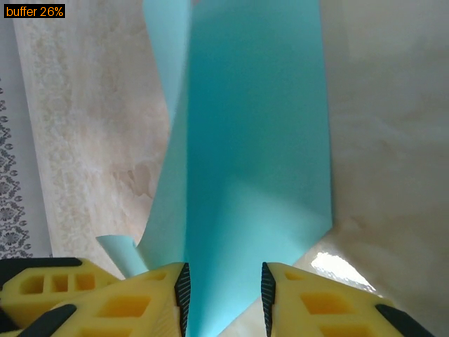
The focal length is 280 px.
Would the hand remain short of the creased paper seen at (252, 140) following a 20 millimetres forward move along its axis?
yes
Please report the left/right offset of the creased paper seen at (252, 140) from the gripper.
12 millimetres right
